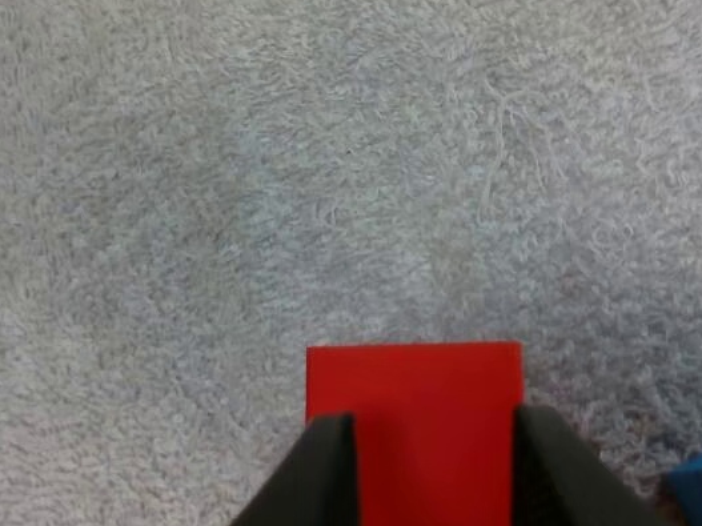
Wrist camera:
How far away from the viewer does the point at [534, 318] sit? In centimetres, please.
It's about 17.6 cm away.
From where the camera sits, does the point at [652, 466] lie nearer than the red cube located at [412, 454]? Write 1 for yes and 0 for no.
0
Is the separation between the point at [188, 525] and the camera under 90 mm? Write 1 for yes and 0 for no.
0
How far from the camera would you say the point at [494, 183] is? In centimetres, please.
It's roughly 18.4 cm from the lens.
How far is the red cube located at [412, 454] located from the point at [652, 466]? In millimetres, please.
Just about 73 mm.
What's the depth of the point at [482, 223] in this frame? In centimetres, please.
About 18.2 cm.
